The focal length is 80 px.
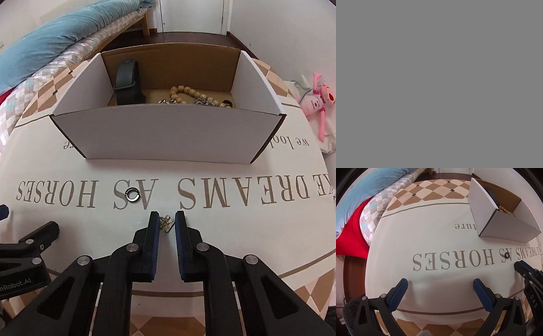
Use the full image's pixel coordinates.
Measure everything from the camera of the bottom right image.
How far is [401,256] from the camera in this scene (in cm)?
13.3

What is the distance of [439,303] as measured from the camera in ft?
0.353

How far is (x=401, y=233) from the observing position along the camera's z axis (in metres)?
0.147

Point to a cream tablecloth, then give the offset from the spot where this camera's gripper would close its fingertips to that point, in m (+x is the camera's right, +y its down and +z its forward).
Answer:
[426,235], offset (-0.025, -0.072, 0.010)

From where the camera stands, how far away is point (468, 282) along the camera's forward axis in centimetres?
11.4

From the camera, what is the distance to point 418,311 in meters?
0.105

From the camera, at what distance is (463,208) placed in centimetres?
15.6

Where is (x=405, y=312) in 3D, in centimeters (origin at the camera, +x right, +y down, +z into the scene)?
(-6.2, 10.1, 10.4)

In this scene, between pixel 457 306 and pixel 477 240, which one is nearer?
pixel 457 306

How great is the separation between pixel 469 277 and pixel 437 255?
62 mm

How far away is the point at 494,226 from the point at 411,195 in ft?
0.803

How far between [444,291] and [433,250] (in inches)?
2.73

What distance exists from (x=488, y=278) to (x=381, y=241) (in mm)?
235

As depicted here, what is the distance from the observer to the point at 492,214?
7.6 centimetres

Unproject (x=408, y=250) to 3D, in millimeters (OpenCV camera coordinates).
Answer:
(-57, -10, 135)

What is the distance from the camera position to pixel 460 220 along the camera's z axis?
146 millimetres

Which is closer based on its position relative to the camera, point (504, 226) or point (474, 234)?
point (504, 226)

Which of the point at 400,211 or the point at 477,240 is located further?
the point at 400,211
